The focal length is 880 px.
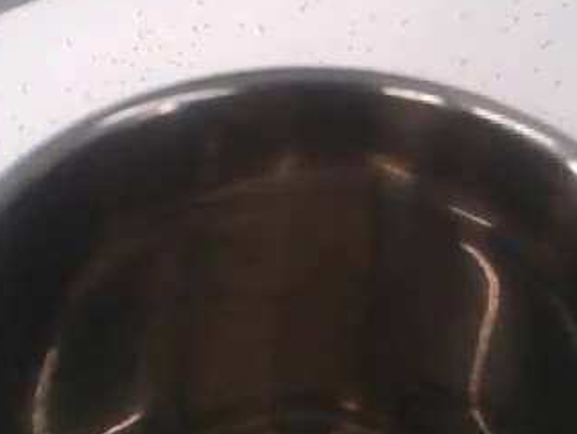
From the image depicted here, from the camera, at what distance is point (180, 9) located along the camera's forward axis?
411 mm

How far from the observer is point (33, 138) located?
0.401m

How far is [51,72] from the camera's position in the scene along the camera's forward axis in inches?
16.35

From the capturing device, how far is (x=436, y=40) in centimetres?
36.6

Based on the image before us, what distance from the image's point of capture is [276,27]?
0.391 meters

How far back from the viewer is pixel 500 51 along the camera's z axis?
0.355m

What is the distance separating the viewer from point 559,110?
1.105ft
